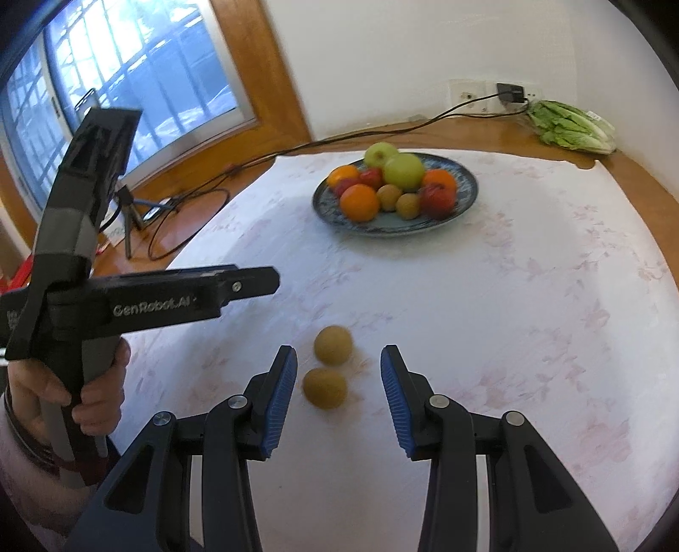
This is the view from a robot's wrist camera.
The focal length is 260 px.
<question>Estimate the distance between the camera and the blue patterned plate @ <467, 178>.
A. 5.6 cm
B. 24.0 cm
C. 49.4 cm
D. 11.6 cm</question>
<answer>B. 24.0 cm</answer>
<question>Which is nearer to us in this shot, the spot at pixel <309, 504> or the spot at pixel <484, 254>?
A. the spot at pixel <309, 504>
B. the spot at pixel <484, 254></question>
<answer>A. the spot at pixel <309, 504></answer>
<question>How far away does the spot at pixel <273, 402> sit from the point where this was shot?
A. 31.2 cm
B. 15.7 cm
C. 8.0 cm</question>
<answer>C. 8.0 cm</answer>
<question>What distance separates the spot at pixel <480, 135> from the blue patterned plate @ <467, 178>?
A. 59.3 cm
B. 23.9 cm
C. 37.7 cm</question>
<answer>B. 23.9 cm</answer>
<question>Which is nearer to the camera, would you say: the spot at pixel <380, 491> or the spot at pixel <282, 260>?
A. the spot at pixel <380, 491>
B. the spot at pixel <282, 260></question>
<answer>A. the spot at pixel <380, 491></answer>
